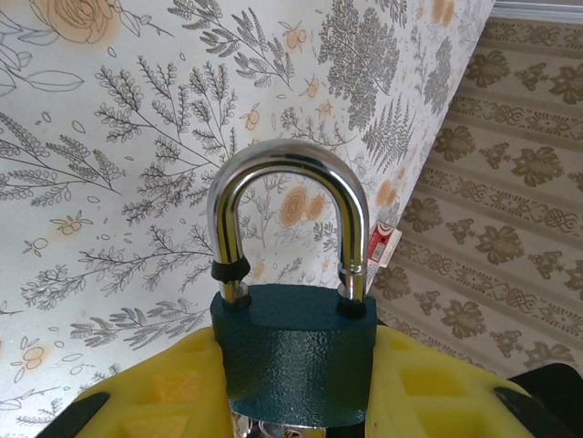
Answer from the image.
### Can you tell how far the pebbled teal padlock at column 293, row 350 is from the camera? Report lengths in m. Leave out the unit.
0.077

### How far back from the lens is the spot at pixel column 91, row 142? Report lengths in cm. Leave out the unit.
16.7

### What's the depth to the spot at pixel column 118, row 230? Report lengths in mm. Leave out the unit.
197

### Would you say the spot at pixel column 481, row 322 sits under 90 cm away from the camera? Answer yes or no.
yes

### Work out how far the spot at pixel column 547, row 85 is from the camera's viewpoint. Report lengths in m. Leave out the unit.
0.582

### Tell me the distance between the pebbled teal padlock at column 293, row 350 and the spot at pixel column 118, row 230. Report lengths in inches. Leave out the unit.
6.2

